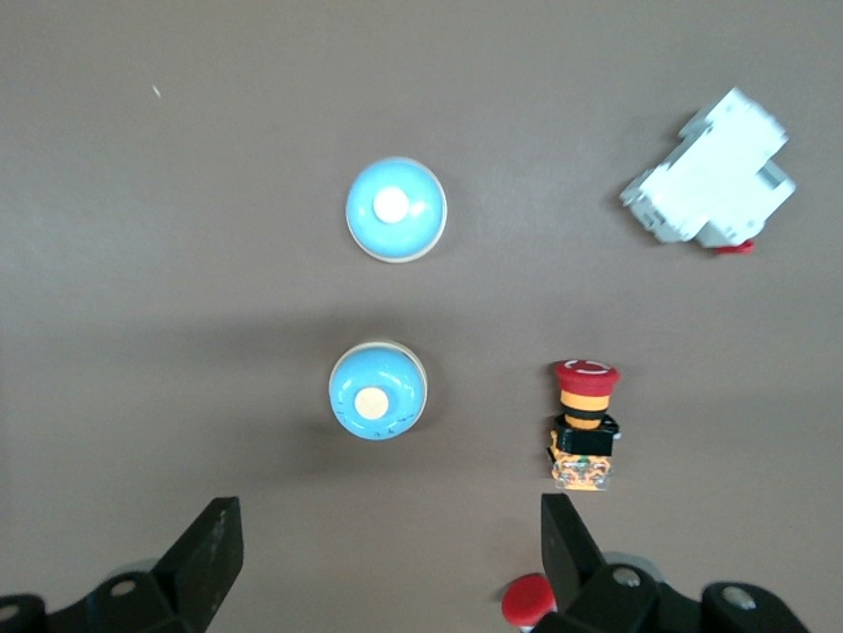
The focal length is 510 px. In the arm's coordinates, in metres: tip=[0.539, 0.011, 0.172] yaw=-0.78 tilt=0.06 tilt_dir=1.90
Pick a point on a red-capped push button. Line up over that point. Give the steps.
Red-capped push button: pixel (586, 422)
Going straight down, the gripper lands at: (417, 394)
Error right in the picture ≈ 0.103 m
Error up in the picture ≈ -0.019 m
Picture right, in the arm's axes = (cos(yaw), sin(yaw)) = (cos(-0.78), sin(-0.78)) = (0.711, -0.703)
Picture up, in the arm's axes = (-sin(yaw), cos(yaw)) = (0.703, 0.711)
Move = error right · picture right + error up · picture up = 0.103 · (0.711, -0.703) + (-0.019) · (0.703, 0.711) = (0.060, -0.086) m
Goal = tip + move = (0.539, 0.011) + (0.060, -0.086) = (0.599, -0.075) m
Length of the move = √(0.060² + (-0.086)²) = 0.105 m
Lined up before the move (within 0.02 m)? 0.105 ≥ 0.02, so no
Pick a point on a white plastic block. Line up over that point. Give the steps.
White plastic block: pixel (711, 173)
Going straight down, the gripper lands at: (417, 394)
Error right in the picture ≈ 0.168 m
Error up in the picture ≈ 0.128 m
Picture right, in the arm's axes = (cos(yaw), sin(yaw)) = (cos(-0.78), sin(-0.78)) = (0.711, -0.703)
Picture up, in the arm's axes = (-sin(yaw), cos(yaw)) = (0.703, 0.711)
Move = error right · picture right + error up · picture up = 0.168 · (0.711, -0.703) + 0.128 · (0.703, 0.711) = (0.209, -0.027) m
Goal = tip + move = (0.539, 0.011) + (0.209, -0.027) = (0.748, -0.016) m
Length of the move = √(0.209² + (-0.027)²) = 0.211 m
Lined up before the move (within 0.02 m)? 0.211 ≥ 0.02, so no
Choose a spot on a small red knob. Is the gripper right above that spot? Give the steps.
Small red knob: pixel (527, 603)
Going straight down, the gripper lands at: (417, 394)
Error right in the picture ≈ 0.069 m
Error up in the picture ≈ -0.140 m
Picture right, in the arm's axes = (cos(yaw), sin(yaw)) = (cos(-0.78), sin(-0.78)) = (0.711, -0.703)
Picture up, in the arm's axes = (-sin(yaw), cos(yaw)) = (0.703, 0.711)
Move = error right · picture right + error up · picture up = 0.069 · (0.711, -0.703) + (-0.140) · (0.703, 0.711) = (-0.049, -0.148) m
Goal = tip + move = (0.539, 0.011) + (-0.049, -0.148) = (0.490, -0.137) m
Length of the move = √((-0.049)² + (-0.148)²) = 0.156 m
Lined up (within 0.02 m)? 0.156 ≥ 0.02, so no
